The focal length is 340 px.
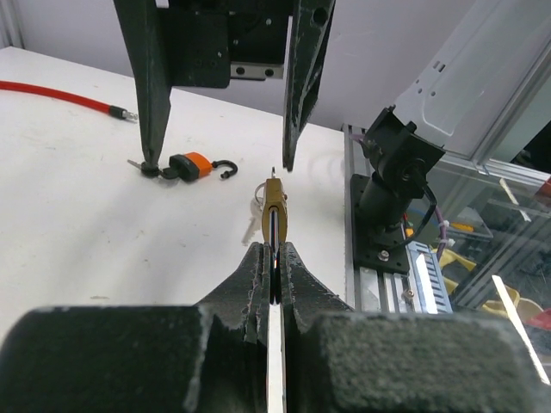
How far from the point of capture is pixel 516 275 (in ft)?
1.497

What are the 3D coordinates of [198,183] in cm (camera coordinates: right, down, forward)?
(-10.6, -3.6, 46.2)

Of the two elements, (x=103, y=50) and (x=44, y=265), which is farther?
(x=103, y=50)

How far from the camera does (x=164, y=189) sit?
0.438 metres

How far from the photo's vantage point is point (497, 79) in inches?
24.52

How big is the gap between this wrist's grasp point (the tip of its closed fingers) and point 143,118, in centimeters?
9.9

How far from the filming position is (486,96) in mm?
642

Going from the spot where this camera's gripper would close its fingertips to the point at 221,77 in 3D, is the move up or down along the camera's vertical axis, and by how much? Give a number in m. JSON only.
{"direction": "up", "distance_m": 0.107}

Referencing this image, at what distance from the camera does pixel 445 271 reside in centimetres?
43.3

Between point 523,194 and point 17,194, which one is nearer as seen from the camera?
point 17,194

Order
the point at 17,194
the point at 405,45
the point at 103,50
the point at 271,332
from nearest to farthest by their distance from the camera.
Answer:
the point at 271,332
the point at 17,194
the point at 405,45
the point at 103,50

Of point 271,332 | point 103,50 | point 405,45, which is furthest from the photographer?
point 103,50

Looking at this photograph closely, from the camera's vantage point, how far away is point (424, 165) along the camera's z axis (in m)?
0.383

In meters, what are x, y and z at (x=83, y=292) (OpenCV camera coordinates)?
(-0.176, 0.075, 0.306)

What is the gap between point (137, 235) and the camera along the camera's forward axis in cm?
37.1

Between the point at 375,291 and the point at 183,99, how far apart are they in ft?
1.643

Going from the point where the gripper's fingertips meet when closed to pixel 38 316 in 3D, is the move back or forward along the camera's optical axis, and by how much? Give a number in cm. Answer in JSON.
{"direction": "back", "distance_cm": 11.4}

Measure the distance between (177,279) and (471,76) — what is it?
1.168 feet

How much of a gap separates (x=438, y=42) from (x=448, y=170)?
0.785 ft

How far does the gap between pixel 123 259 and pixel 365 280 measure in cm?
26.6

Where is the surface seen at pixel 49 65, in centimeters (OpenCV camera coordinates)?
(-43.8, -27.9, 64.5)

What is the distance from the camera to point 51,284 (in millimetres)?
305

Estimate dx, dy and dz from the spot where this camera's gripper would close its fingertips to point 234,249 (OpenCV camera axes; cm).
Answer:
(-4.7, 2.6, 23.5)

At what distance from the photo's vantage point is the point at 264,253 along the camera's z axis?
0.412ft

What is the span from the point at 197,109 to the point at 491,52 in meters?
0.470

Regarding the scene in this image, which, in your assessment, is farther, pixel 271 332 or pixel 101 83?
pixel 101 83

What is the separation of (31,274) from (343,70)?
0.601 metres
